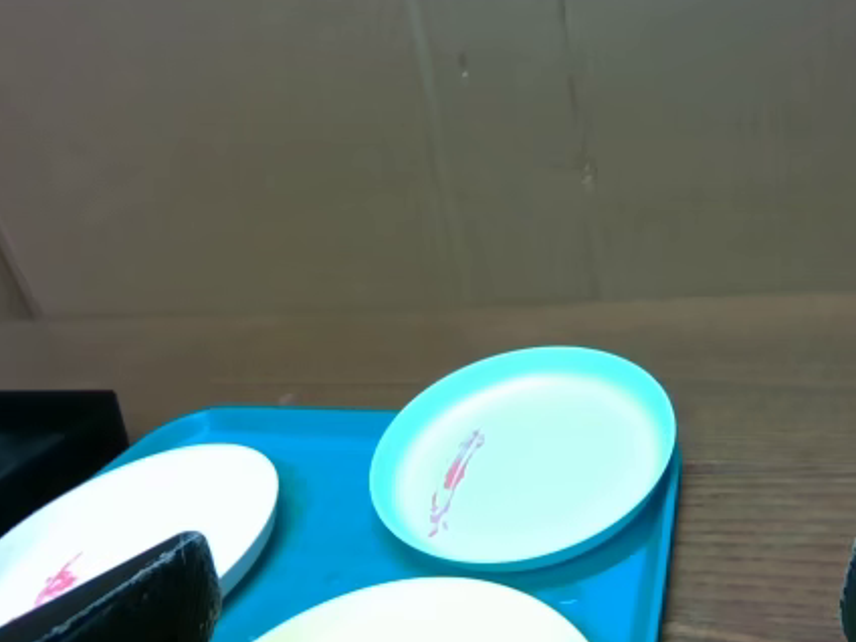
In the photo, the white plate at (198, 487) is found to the left of the gripper.
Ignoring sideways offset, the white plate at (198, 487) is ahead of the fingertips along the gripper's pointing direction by 28.5 cm.
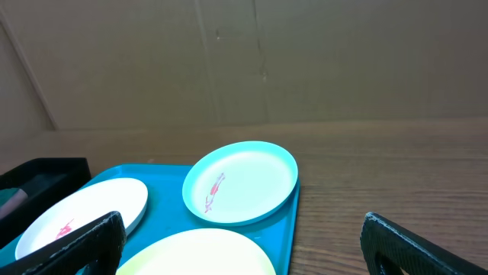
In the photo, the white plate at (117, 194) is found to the left of the gripper.
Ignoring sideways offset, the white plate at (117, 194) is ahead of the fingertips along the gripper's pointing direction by 28.6 cm.
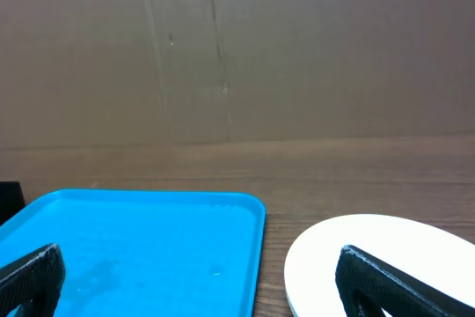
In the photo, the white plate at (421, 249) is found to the right of the gripper.
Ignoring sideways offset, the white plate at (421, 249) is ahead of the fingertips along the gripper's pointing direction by 14.8 cm.
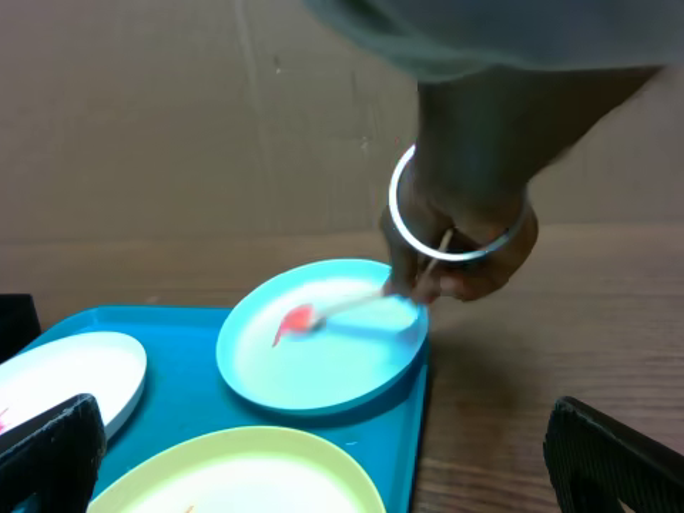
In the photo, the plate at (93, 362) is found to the left of the gripper.
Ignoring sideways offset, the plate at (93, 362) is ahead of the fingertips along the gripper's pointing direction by 28.4 cm.
